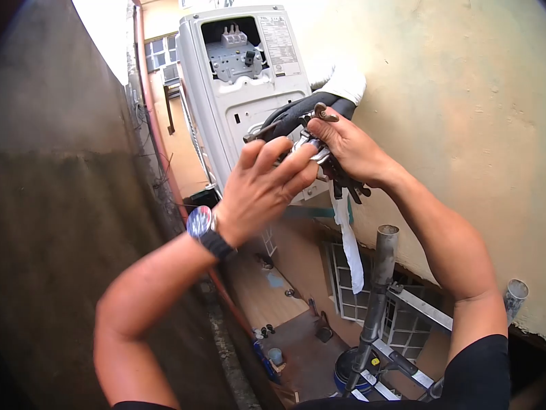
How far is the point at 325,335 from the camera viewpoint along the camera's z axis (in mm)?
3122

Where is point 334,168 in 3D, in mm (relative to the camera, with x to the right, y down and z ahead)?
(96, -56, 316)

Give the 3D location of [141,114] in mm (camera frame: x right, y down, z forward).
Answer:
(-1488, -998, 1847)

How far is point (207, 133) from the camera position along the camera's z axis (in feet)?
1.09

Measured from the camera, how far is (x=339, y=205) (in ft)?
1.36

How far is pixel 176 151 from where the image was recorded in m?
2.24

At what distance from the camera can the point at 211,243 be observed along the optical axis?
0.24 meters

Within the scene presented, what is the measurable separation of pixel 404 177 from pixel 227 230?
0.764 feet

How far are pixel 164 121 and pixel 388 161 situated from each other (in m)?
2.63

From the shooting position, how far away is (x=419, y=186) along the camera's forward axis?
0.22 metres

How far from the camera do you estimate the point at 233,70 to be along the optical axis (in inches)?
12.07

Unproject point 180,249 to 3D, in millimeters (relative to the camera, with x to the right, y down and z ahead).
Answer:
(-114, 55, 238)

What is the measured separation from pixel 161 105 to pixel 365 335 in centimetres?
283.9

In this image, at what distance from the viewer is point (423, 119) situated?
11.95 inches

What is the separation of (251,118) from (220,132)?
60mm

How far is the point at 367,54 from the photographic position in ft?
1.10
